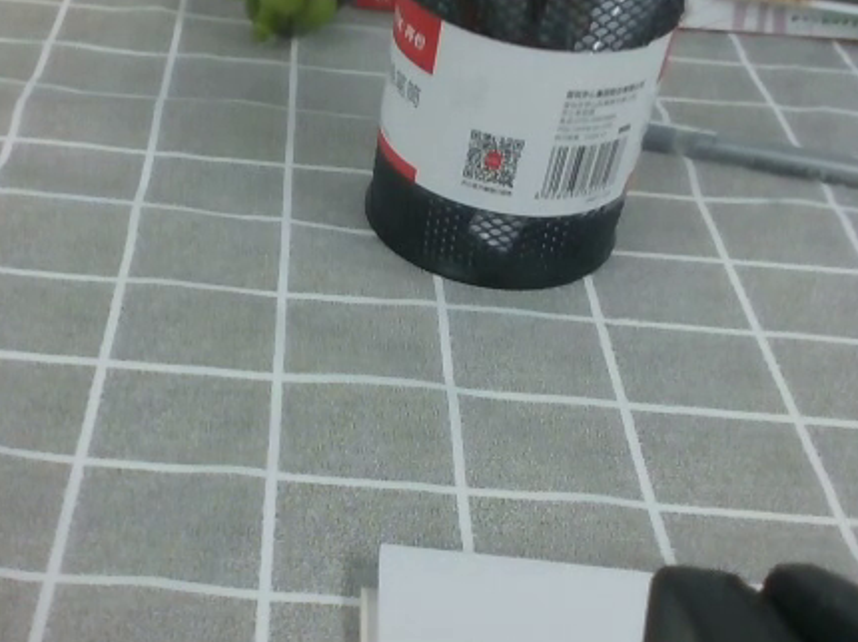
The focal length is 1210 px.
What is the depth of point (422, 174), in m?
0.369
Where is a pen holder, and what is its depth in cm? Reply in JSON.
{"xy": [525, 60], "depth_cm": 33.4}
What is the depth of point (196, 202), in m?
0.405
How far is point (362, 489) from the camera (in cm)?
30.7
